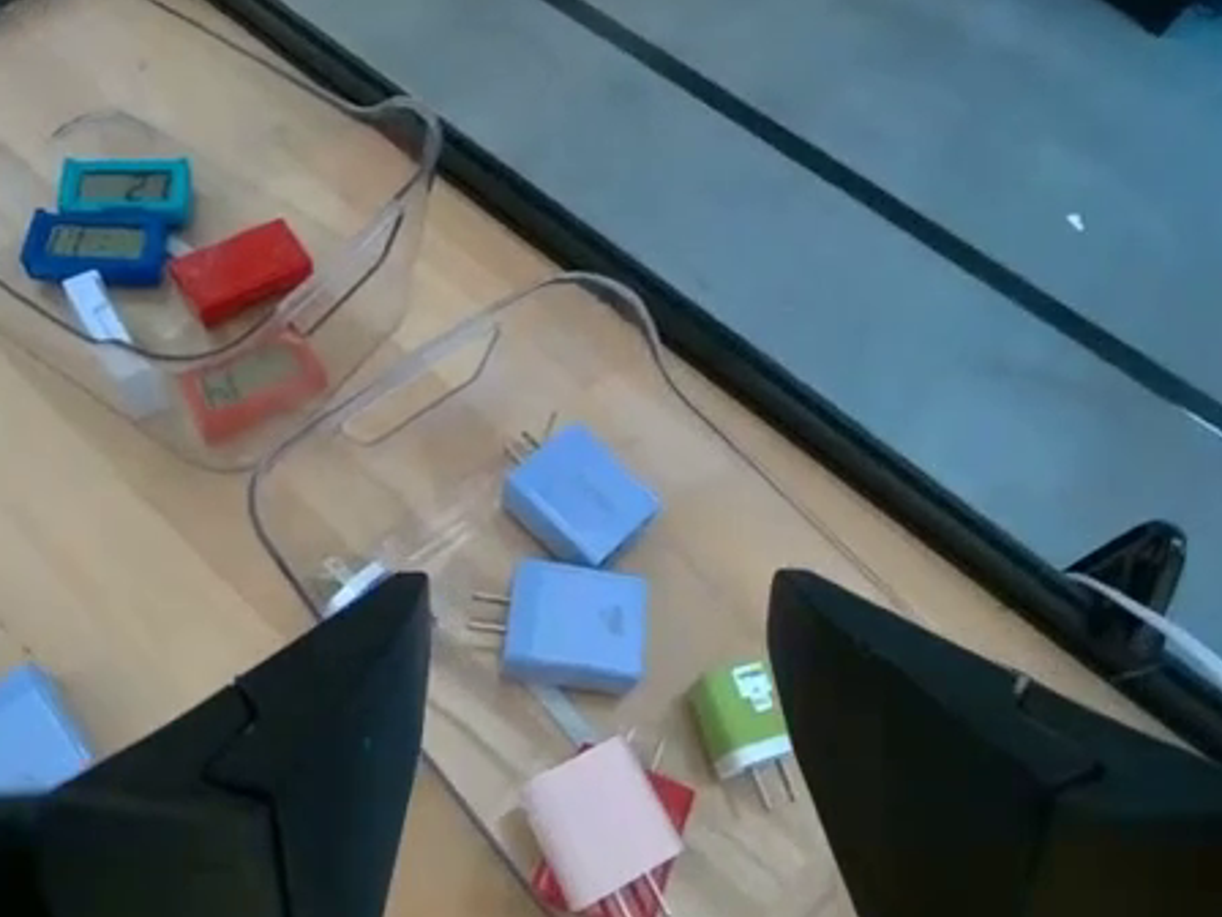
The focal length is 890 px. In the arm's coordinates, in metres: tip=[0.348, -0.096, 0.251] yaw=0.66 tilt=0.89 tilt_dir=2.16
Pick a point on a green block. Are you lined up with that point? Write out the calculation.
Green block: pixel (735, 705)
Going straight down, the gripper lands at: (491, 856)
Error right in the image ~ 0.092 m
Error up in the image ~ 0.052 m
Image right, in the arm's axes = (cos(yaw), sin(yaw)) = (cos(0.66), sin(0.66)) = (0.790, 0.613)
Image up, in the arm's axes = (-sin(yaw), cos(yaw)) = (-0.613, 0.790)
Move = error right * image right + error up * image up = 0.092 * (0.790, 0.613) + 0.052 * (-0.613, 0.790) = (0.041, 0.097) m
Goal = tip + move = (0.348, -0.096) + (0.041, 0.097) = (0.389, 0.001) m
Distance to move = sqrt(0.041**2 + 0.097**2) = 0.105 m
Lined up (within 0.02 m)? 0.105 >= 0.02, so no
